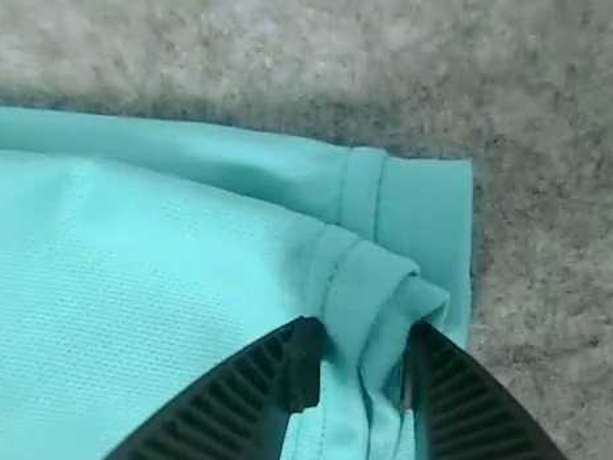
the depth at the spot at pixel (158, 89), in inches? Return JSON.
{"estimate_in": 5.9}
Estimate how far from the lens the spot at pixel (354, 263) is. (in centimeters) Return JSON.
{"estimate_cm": 12.9}
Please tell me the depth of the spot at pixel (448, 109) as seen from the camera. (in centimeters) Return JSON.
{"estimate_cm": 14.3}
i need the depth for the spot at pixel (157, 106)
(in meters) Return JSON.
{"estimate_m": 0.151}
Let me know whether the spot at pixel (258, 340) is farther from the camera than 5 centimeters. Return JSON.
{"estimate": true}
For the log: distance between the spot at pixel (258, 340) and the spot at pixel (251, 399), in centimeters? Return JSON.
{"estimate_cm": 1.8}
